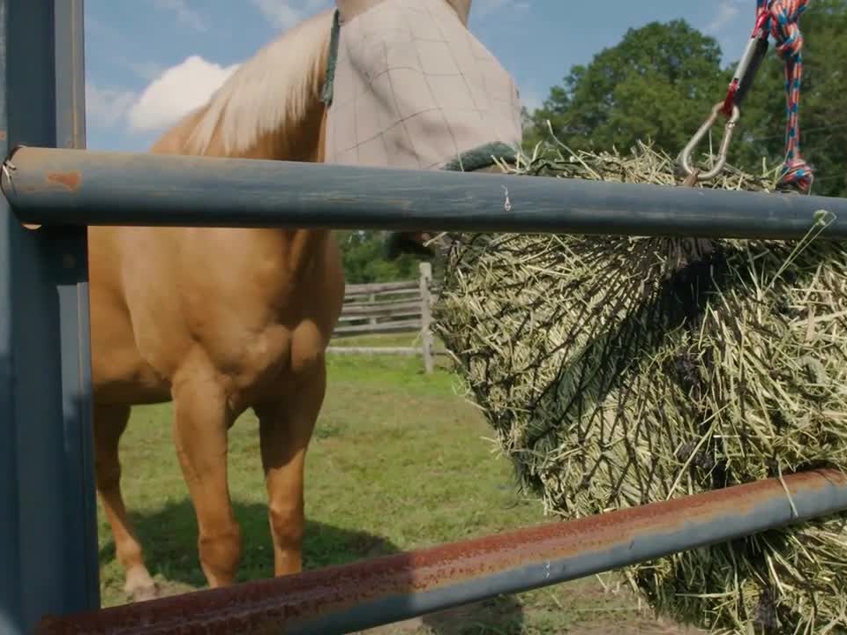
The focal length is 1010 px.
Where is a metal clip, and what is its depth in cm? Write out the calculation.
Position in the image: (699, 139)
Opposite edges: (692, 173), (735, 104)
Size in the image = sqrt((735 - 692)^2 + (173 - 104)^2) = 81 px
Actual size: about 6.5 cm
Distance = focal length * actual size / size in the image = 1010 * 6.5 / 81 = 81.0 cm
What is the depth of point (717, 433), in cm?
76.6
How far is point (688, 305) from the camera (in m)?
0.793
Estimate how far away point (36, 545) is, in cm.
55.2
